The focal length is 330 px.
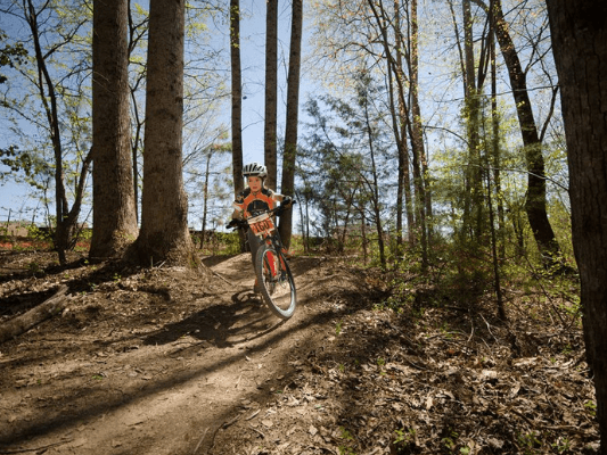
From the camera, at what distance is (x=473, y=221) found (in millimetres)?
5388

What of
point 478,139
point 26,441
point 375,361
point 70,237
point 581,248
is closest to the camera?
point 581,248

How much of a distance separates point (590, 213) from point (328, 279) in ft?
17.1

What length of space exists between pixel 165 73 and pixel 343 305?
513 cm

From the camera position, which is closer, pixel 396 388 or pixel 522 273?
pixel 396 388

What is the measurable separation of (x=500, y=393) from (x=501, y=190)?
3248 mm

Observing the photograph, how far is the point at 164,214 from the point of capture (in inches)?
231

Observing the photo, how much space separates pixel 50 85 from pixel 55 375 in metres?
5.18

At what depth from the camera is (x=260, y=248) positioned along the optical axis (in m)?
5.14

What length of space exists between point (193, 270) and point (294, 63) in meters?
7.50

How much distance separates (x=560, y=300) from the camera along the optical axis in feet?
18.5

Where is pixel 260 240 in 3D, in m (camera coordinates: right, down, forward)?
(-0.69, 0.21, 5.38)

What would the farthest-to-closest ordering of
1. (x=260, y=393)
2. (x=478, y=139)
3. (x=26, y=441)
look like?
(x=478, y=139) → (x=260, y=393) → (x=26, y=441)

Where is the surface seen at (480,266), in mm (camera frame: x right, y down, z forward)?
(2940, 654, 5394)

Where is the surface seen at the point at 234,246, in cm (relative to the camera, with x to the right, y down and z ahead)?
(-250, 68, 1216)

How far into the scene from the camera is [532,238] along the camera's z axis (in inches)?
306

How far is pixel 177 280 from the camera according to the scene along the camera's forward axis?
222 inches

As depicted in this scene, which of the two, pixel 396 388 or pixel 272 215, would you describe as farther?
pixel 272 215

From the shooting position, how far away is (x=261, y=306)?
18.4 ft

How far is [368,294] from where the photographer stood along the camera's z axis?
636cm

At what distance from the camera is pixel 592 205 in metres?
1.98

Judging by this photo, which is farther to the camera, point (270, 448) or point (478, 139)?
point (478, 139)

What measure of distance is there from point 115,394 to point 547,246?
879 cm
